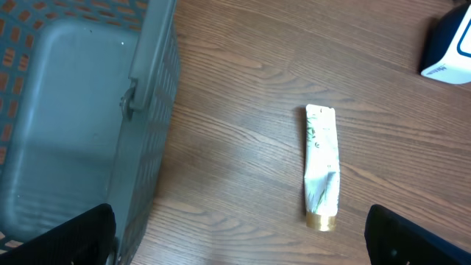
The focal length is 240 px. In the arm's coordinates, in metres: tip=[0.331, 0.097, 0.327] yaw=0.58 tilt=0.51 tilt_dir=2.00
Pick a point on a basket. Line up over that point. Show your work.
Basket: pixel (151, 73)
Spot straight below the gripper: (220, 160)
Offset right in the image ≈ -0.048 m
Offset up in the image ≈ 0.072 m
Image right, in the arm's axes = (cos(yaw), sin(yaw)) = (cos(0.58), sin(0.58)) = (0.836, 0.548)
Image up, in the arm's axes = (-sin(yaw), cos(yaw)) = (-0.548, 0.836)
Move = offset right × image right + offset up × image up = -0.048 × (0.836, 0.548) + 0.072 × (-0.548, 0.836) = (-0.080, 0.034) m
New position = tip + move = (0.331, 0.097) + (-0.080, 0.034) = (0.251, 0.131) m
Length of the move = √((-0.080)² + 0.034²) = 0.087 m
Lined up to begin with (within 0.02 m)? 0.087 ≥ 0.02, so no
